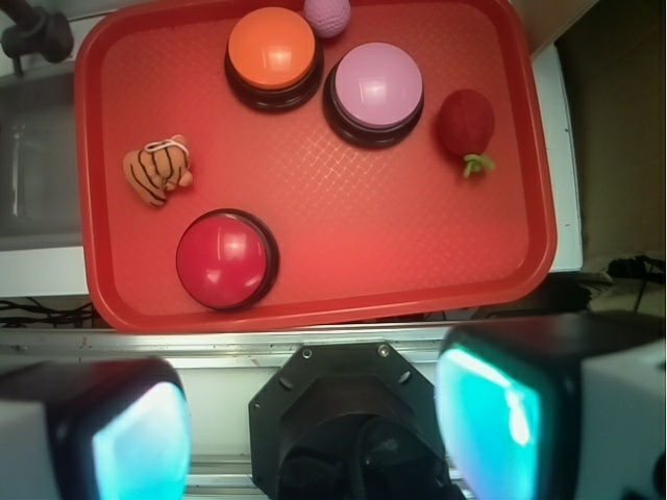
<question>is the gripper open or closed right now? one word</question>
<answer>Open</answer>
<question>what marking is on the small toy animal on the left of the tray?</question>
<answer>Dark stripes</answer>
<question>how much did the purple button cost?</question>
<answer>I can't tell its price from the photo.</answer>
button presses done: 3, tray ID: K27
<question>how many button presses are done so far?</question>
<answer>3 button presses are done so far.</answer>
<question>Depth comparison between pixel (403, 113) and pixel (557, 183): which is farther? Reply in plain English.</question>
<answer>Pixel (557, 183) lies farther out.</answer>
